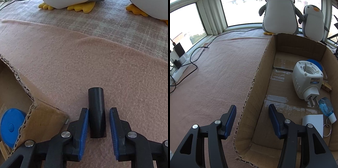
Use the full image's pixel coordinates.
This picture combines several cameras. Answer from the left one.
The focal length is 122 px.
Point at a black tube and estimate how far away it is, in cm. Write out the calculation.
Position in the image: (97, 112)
Edges: (94, 87), (98, 138)
Apparent size = √((98 − 94)² + (138 − 87)²) = 51 px
Real size ≈ 5.2 cm
Depth = focal length × real size / apparent size = 122 × 5.2 / 51 = 12.4 cm
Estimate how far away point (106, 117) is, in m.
0.126
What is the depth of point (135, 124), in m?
0.119
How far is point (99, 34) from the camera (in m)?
0.178
